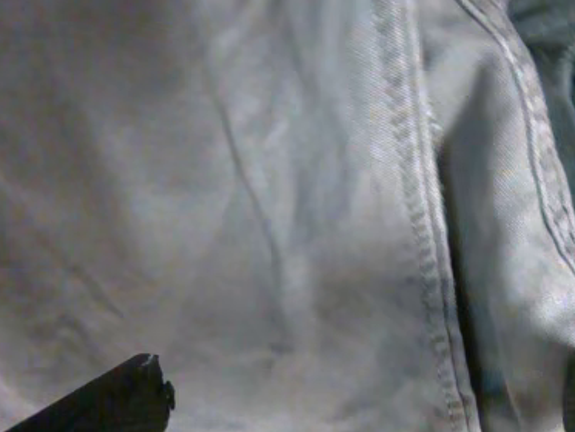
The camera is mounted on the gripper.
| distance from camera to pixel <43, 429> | 7.0 centimeters. |
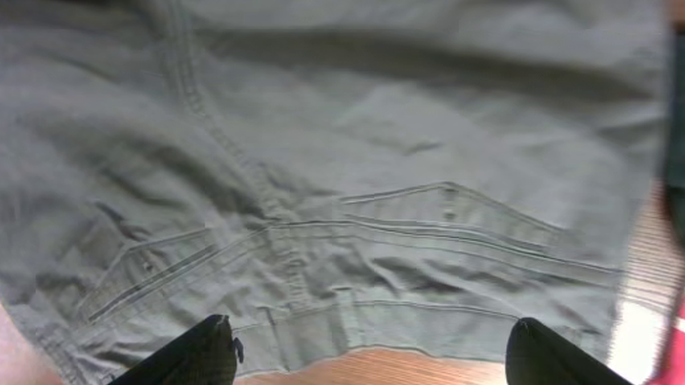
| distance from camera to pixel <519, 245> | 26.7 centimeters. |
